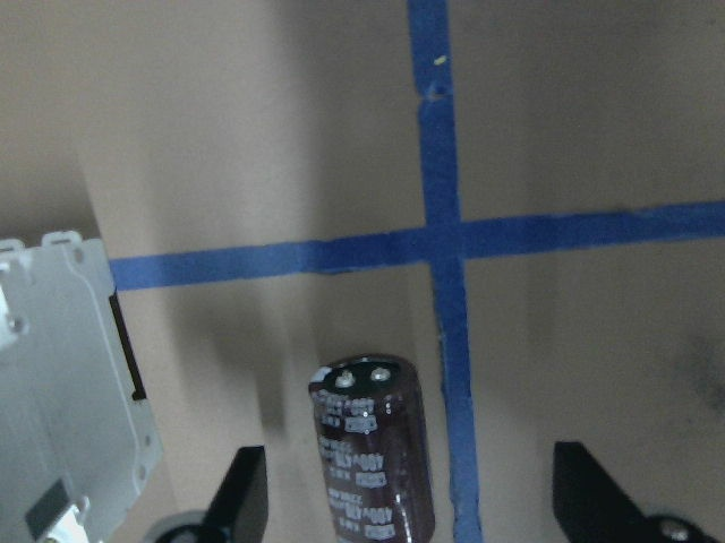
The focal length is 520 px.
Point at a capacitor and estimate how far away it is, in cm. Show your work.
Position in the image: (373, 454)
Endpoints: (321, 457), (426, 445)
Size in pixels = sqrt((426 - 321)**2 + (457 - 445)**2) = 106 px
Actual size ~ 3.0 cm
Distance = focal length * actual size / size in pixels = 520 * 3.0 / 106 = 14.7 cm
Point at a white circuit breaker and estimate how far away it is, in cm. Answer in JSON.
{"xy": [62, 386], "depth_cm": 13.0}
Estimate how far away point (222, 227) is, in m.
0.152
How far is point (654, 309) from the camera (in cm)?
15.1
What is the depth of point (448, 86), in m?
0.139
